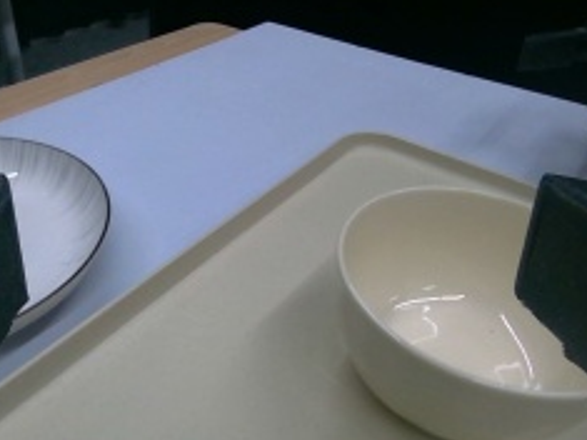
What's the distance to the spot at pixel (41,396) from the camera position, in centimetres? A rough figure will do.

22 cm

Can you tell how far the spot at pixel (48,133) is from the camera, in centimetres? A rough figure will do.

41 cm

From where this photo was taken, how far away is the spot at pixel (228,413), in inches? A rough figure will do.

9 in

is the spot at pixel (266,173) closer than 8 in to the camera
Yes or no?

no

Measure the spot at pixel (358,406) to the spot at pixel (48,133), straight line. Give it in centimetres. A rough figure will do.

31 cm

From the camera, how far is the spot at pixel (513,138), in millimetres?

484 mm

